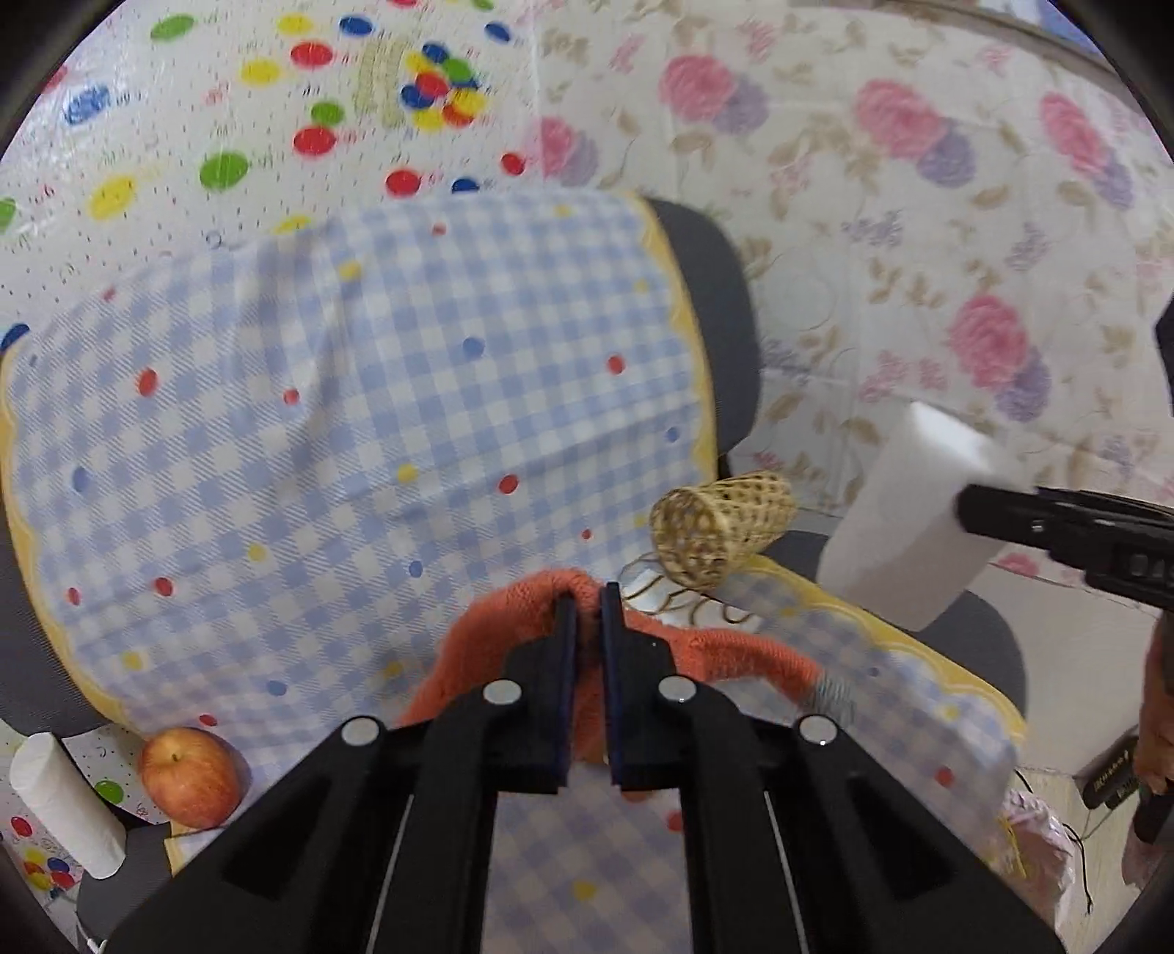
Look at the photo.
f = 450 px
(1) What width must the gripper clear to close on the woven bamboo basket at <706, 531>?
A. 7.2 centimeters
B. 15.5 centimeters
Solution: A. 7.2 centimeters
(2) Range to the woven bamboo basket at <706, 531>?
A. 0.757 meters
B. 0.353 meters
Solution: B. 0.353 meters
